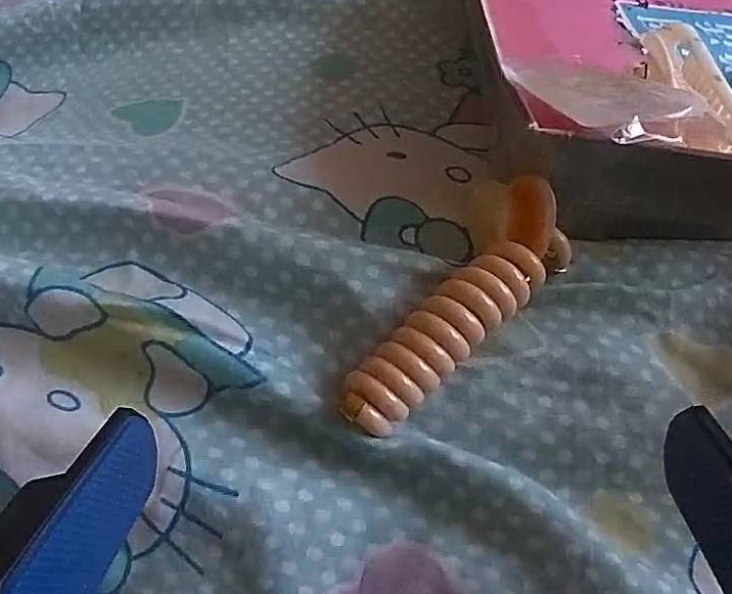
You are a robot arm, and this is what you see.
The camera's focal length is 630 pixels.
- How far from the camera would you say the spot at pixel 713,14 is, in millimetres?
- About 268 mm.
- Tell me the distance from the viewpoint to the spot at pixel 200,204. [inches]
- About 7.1 in.
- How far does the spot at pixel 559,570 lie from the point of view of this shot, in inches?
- About 5.2 in.
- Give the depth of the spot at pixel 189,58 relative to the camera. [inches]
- About 9.5 in.
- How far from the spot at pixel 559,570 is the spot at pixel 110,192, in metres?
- About 0.162 m.
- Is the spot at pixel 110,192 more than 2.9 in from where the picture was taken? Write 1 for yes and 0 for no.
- 1
